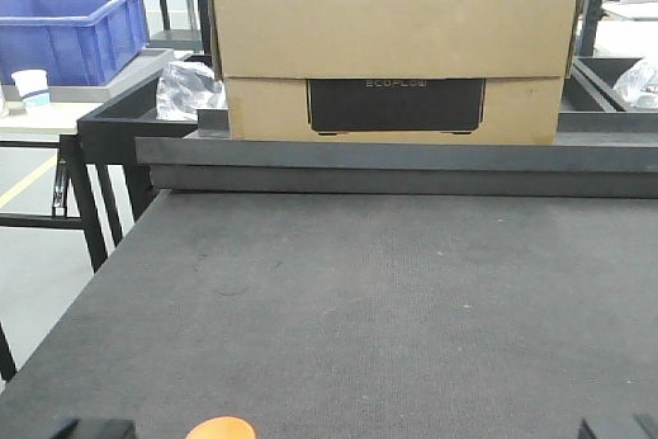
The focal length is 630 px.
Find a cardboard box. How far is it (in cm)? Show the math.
Location: (317, 70)
Edge pixels: (221, 71), (566, 71)
Span in the image = 566 - 221 = 345 px
Actual span ≈ 45.8 cm
Distance from the camera = focal length * actual span / span in the image = 630 * 45.8 / 345 = 83.6 cm
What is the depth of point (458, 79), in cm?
84.6
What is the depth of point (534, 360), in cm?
58.4
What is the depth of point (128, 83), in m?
1.591
